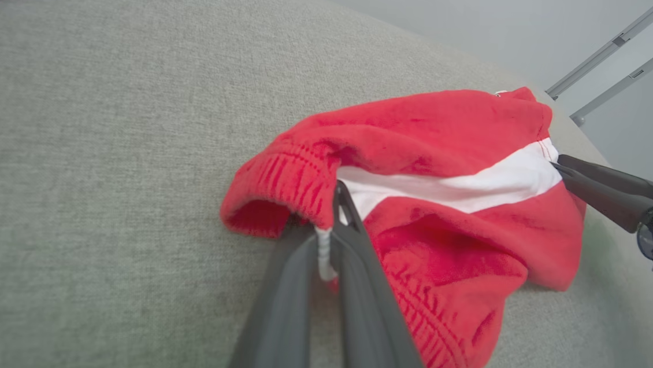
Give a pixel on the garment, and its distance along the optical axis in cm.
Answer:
[441,137], 17.9 cm

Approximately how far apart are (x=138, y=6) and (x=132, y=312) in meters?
0.190

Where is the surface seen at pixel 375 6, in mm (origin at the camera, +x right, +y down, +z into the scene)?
(116, -422, 646)

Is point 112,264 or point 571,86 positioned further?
point 571,86

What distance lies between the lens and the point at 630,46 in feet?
2.961

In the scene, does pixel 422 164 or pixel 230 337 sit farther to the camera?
pixel 422 164

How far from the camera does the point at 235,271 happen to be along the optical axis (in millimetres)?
126

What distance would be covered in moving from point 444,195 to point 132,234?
15.1cm

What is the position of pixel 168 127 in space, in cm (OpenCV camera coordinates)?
(-8.1, -2.9, 14.4)

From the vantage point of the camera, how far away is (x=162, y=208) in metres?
0.125

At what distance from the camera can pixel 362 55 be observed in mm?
264

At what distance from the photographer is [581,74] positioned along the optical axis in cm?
100.9

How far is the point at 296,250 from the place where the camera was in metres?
0.073

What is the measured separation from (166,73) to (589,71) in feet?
4.736

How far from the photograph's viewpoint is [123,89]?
0.473 feet

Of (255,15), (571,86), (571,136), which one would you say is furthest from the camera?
(571,86)

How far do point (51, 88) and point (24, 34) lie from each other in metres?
0.042

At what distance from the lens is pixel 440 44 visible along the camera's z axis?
378 millimetres
